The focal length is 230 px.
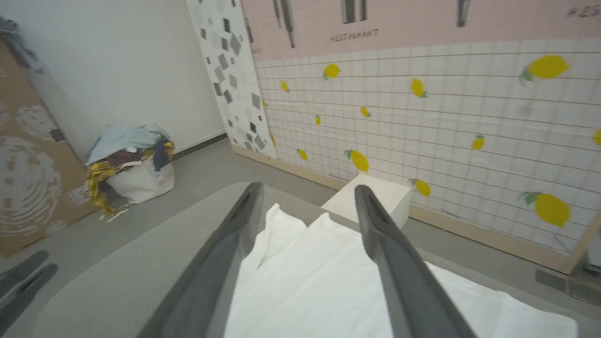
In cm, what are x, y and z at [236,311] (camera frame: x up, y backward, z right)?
(-19.5, -31.1, -8.6)

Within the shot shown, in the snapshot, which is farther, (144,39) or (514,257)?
(144,39)

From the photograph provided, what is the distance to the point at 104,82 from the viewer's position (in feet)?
4.892

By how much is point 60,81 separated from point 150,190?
2.798 ft

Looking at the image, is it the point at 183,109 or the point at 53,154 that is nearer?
the point at 53,154

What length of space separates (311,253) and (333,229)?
0.224 feet

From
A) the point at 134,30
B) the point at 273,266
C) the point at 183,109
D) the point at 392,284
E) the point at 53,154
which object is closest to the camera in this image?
the point at 392,284

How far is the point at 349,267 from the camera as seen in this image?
1.173 feet

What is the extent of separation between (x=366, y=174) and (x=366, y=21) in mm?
570

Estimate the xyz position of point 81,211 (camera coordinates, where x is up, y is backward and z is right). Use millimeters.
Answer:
(-266, -1364, -1331)

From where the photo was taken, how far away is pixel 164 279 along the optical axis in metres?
0.387

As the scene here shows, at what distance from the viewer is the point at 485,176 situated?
0.677 meters

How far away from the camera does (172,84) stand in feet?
5.855

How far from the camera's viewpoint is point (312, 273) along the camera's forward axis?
0.353 m

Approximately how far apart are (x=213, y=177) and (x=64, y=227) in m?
0.906

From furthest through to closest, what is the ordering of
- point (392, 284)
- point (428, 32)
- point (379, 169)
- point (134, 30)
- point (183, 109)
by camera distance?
point (183, 109), point (134, 30), point (379, 169), point (428, 32), point (392, 284)

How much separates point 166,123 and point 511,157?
2.086 m

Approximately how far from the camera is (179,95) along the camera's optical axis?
1.846 m

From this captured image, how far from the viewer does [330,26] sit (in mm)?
807

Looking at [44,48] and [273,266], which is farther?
[44,48]

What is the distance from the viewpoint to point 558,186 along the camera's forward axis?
56.3cm

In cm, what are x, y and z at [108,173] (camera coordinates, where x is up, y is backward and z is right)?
(-3.1, -126.6, -107.0)

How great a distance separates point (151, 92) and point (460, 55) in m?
1.912
